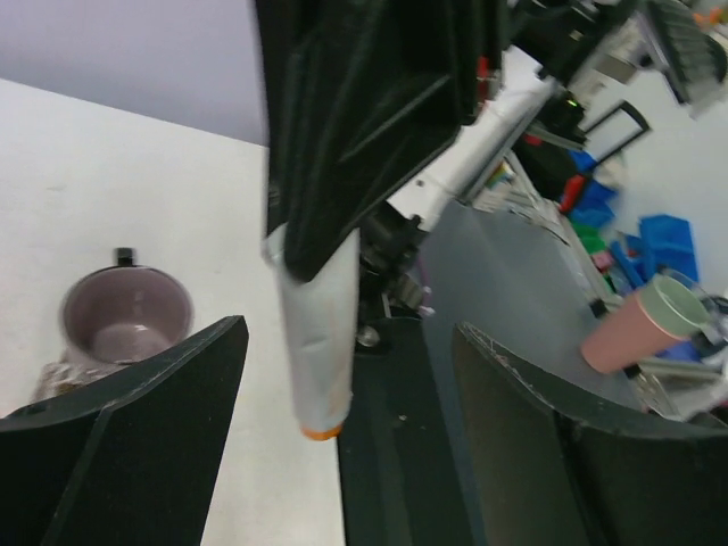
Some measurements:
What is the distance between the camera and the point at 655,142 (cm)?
I'd say 217.6 centimetres.
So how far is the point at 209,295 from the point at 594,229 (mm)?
Approximately 2294 millimetres.
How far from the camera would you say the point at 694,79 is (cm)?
Close to 60.2 centimetres.
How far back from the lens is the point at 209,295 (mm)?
500 millimetres.
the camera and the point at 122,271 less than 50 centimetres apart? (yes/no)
yes
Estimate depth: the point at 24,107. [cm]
56.0 centimetres, roughly.
